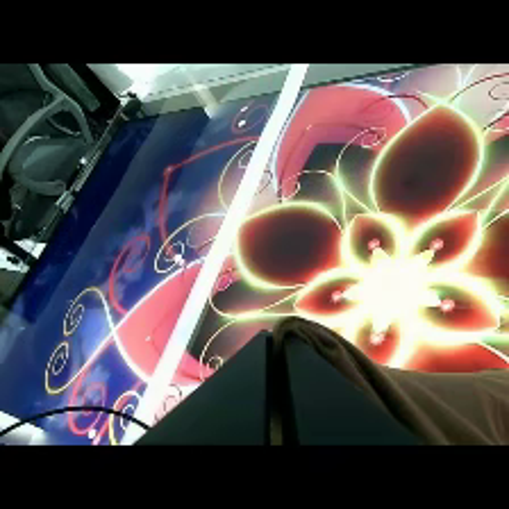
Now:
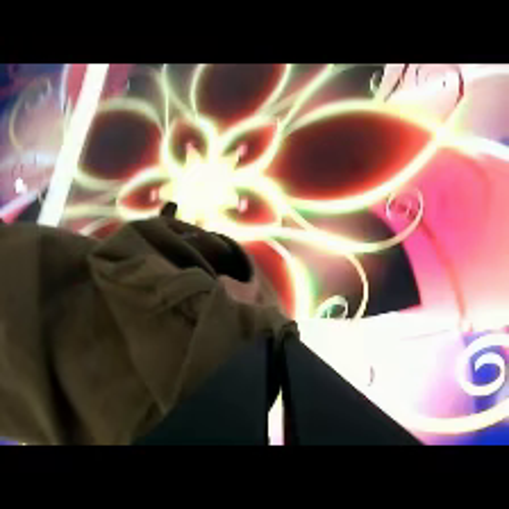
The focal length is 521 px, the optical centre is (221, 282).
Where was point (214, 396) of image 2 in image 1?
on the gripper
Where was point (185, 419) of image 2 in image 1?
on the gripper
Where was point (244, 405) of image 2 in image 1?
on the gripper
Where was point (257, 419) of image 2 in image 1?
on the gripper
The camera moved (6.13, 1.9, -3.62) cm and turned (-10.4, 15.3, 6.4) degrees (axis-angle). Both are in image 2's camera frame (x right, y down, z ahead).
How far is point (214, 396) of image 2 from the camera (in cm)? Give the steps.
Same point in image 1: it moves with the camera, so can't triangulate
Depth ≈ 11.7 cm
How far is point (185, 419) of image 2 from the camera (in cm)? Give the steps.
Same point in image 1: it moves with the camera, so can't triangulate
Depth ≈ 10.7 cm
